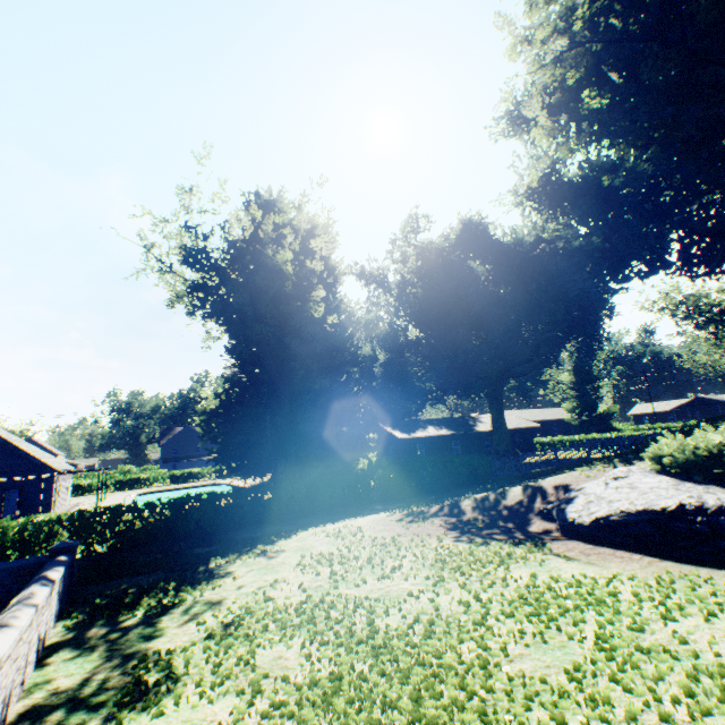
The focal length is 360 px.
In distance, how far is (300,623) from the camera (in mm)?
5332

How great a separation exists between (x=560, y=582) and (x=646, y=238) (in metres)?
22.5

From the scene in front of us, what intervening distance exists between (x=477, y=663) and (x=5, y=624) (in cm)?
526

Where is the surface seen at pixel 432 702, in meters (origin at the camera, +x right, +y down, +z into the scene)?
(0.68, 3.31, 3.53)

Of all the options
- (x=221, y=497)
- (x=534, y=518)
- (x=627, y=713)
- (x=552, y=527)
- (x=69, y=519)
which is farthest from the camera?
(x=221, y=497)

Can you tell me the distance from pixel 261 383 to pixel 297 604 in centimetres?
2127

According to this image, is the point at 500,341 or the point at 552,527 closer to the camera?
the point at 552,527

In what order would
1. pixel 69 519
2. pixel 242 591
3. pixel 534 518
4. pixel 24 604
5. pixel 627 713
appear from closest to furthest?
pixel 627 713
pixel 24 604
pixel 242 591
pixel 534 518
pixel 69 519

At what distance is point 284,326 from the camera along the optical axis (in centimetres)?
2575

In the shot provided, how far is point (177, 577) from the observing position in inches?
311

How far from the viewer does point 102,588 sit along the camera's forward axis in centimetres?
755

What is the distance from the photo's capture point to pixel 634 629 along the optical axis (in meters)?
4.47

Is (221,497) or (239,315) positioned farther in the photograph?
(239,315)

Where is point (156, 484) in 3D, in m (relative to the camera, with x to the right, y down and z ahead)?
(-30.49, 18.06, 53.75)

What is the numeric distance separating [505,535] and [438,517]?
281 cm

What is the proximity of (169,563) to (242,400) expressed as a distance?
46.0 feet

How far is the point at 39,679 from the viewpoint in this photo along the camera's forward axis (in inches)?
178

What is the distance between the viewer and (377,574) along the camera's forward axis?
23.4ft

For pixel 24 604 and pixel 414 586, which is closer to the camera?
pixel 24 604

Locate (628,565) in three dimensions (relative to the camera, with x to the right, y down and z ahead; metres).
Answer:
(4.75, 3.64, 6.48)

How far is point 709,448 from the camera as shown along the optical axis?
7770 mm

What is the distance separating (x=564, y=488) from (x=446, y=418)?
40.6m

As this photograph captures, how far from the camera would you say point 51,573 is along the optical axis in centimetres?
592
